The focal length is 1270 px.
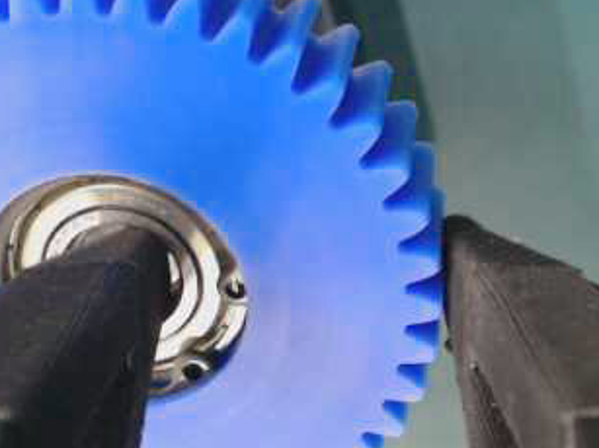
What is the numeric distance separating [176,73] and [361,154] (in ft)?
0.075

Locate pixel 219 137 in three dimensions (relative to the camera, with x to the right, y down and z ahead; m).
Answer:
(-0.009, -0.010, 0.145)

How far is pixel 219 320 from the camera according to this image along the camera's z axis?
0.163m

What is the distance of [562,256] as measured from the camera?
265mm

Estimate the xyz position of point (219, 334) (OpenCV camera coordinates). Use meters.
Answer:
(-0.010, 0.014, 0.164)

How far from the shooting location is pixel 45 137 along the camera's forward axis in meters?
0.149

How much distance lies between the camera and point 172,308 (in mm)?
158

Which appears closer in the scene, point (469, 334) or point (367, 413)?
point (469, 334)

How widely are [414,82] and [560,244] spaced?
4.7cm

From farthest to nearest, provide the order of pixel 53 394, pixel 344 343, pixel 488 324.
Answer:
pixel 344 343 > pixel 488 324 > pixel 53 394

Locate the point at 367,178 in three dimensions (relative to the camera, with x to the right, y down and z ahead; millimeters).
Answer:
(8, -5, 144)

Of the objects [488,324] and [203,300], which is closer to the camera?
[488,324]

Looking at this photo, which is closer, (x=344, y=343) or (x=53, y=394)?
(x=53, y=394)

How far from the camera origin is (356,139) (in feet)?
0.467

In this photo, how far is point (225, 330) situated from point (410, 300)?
0.027 m

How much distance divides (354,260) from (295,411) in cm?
2.5

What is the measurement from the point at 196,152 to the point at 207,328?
0.028 m

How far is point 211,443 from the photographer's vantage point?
0.169m

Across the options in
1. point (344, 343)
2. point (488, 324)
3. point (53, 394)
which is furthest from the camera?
point (344, 343)

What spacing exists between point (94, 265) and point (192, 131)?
23mm

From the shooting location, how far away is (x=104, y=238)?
139 millimetres

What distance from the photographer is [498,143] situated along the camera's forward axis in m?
0.255

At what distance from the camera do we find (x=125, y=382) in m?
0.133
